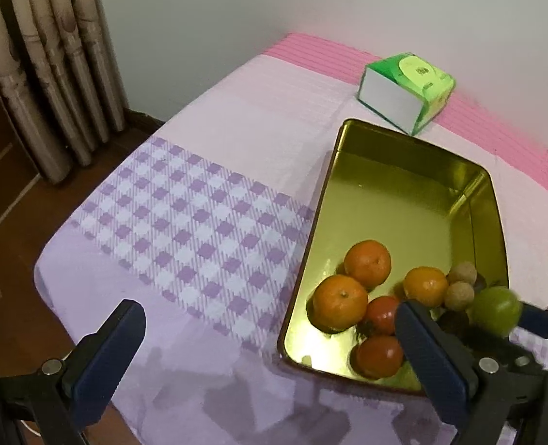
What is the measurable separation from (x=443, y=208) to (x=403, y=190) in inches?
1.99

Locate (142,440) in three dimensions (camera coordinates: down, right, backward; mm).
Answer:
(162, -96, -162)

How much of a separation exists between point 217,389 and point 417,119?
36.2 centimetres

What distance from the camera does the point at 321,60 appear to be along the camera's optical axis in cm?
44.7

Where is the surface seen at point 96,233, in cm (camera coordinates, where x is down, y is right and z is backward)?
(1.1, -16.6, -24.5)

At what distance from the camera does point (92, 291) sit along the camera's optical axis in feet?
0.708

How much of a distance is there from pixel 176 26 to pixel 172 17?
2.8 centimetres

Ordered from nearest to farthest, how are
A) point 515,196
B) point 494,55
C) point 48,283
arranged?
1. point 48,283
2. point 515,196
3. point 494,55

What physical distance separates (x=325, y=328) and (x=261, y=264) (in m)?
0.073

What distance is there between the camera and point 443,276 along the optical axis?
212mm

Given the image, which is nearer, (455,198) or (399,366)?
(399,366)

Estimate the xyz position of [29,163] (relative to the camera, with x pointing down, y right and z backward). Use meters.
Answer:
(-0.223, -0.946, -0.852)

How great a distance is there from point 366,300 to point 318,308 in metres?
0.035

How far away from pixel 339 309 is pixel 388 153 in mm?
186

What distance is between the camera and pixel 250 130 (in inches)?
12.98

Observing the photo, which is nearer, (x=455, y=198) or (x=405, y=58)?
(x=455, y=198)

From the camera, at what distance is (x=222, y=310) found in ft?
0.719

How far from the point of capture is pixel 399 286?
0.237 meters

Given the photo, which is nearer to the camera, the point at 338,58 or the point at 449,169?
the point at 449,169

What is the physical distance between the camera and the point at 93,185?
36.32 inches

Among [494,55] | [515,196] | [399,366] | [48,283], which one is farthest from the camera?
[494,55]

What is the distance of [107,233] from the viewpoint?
246 millimetres

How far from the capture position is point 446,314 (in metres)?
0.198
